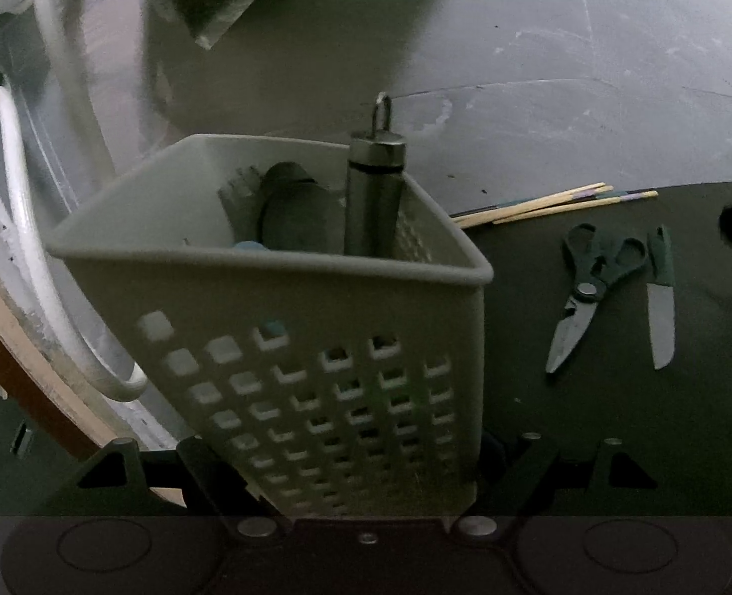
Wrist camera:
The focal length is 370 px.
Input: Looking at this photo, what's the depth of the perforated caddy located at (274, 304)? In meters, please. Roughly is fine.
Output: 0.07 m.
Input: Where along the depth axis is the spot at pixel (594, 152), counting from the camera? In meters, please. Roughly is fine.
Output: 0.34 m.
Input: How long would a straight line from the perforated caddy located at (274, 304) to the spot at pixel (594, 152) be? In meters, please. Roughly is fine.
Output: 0.42 m.
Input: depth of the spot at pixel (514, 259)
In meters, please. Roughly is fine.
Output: 0.30 m.
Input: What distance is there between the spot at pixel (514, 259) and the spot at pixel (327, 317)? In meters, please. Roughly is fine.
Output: 0.27 m.
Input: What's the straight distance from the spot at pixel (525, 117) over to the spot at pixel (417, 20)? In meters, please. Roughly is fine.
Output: 0.14 m.
